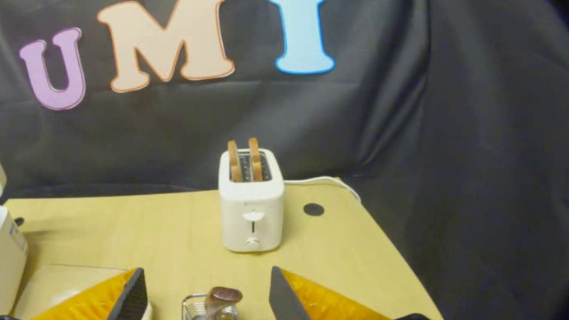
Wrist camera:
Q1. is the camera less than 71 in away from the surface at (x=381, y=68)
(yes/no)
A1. yes

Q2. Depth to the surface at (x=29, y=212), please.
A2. Somewhere near 498 mm.

